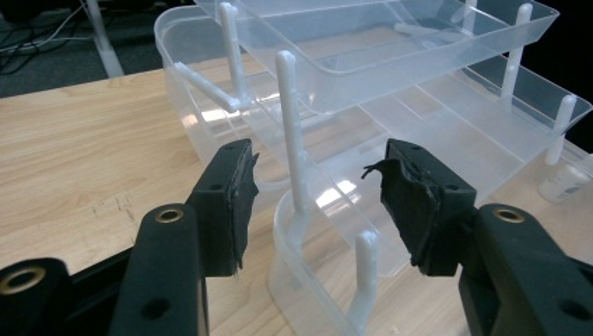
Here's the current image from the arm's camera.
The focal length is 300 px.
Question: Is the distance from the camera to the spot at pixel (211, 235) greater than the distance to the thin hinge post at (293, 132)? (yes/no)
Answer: No.

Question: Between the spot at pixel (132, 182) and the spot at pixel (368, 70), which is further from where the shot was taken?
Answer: The spot at pixel (132, 182).

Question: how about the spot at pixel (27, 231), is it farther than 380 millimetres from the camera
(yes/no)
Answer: No.

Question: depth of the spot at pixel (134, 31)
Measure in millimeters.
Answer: 1690 millimetres.

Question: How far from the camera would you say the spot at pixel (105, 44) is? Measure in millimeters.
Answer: 1460 millimetres.

